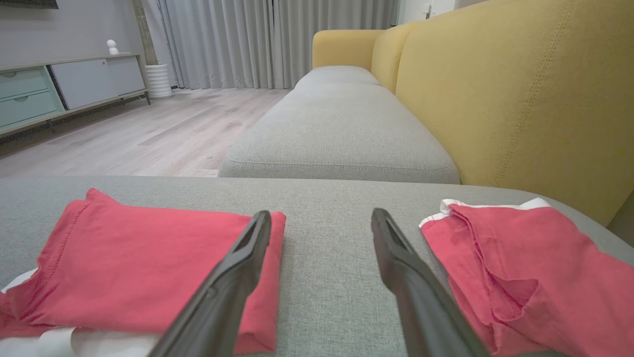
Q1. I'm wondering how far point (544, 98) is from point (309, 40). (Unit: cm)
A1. Approx. 333.2 centimeters

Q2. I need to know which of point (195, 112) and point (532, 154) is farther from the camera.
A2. Point (195, 112)

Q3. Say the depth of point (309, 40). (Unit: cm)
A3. Approx. 328.8 centimeters

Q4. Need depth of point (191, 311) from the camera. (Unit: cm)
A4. Approx. 6.2 centimeters

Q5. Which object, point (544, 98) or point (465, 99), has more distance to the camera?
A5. Point (465, 99)

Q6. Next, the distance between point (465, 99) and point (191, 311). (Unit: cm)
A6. Approx. 70.0 centimeters

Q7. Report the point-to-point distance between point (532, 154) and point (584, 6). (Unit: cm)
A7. Approx. 23.2 centimeters

